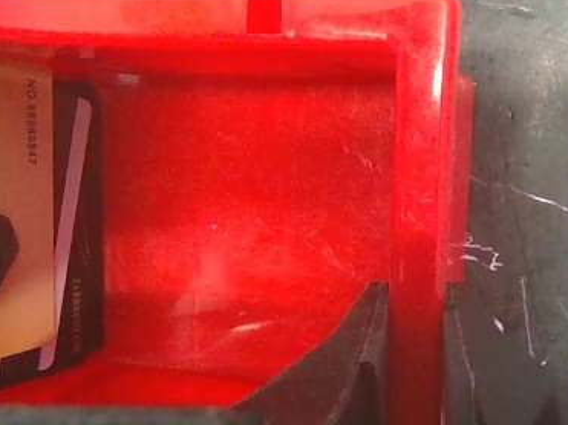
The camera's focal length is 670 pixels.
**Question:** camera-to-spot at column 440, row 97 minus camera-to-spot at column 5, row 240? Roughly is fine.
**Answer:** -8 cm

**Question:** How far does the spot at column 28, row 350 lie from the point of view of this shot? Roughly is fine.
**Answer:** 21 cm

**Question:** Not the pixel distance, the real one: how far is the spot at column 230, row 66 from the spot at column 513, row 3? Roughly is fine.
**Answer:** 8 cm

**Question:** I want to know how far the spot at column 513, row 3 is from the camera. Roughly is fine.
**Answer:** 18 cm

